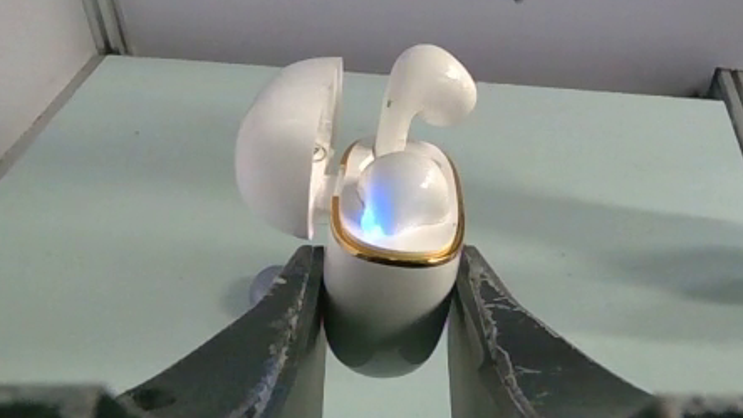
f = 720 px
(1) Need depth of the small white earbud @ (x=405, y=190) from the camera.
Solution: The camera is 5 inches from the small white earbud @ (x=405, y=190).
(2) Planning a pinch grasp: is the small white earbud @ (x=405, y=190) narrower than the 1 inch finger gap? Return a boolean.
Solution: true
